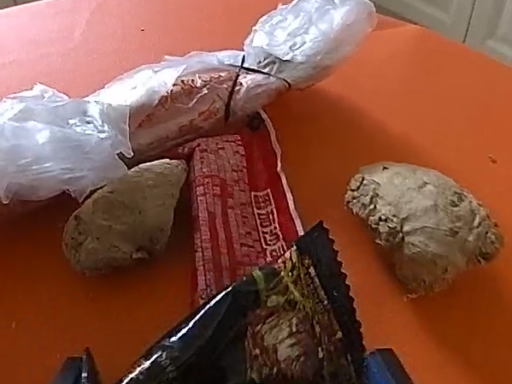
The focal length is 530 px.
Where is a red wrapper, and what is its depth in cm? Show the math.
Location: (244, 210)
Opposite edges: (192, 219), (289, 190)
Apparent span = sqrt((289 - 192)^2 + (219 - 190)^2) = 101 px
Real span ≈ 2.8 cm
Distance = focal length * real span / apparent span = 530 * 2.8 / 101 = 14.7 cm
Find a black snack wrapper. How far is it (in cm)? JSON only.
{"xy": [258, 376], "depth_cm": 10.8}
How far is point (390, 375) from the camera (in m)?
0.099
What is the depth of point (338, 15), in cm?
15.1
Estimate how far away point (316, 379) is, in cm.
10.8
